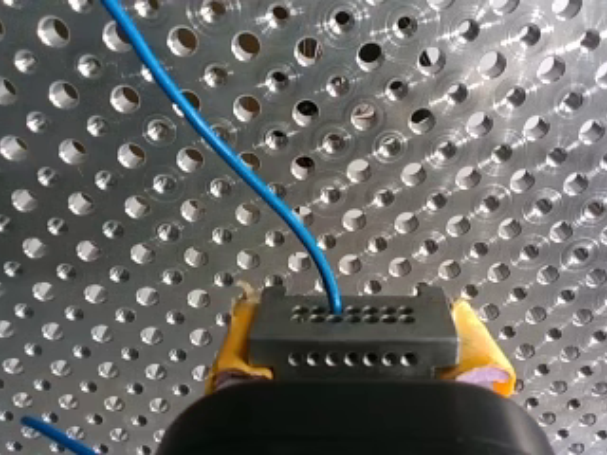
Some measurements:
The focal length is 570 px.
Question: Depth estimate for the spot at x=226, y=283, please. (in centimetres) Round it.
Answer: approx. 23 centimeters

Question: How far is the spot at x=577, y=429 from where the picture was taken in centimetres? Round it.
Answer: approx. 26 centimeters

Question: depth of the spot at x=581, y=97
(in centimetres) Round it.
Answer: approx. 19 centimeters

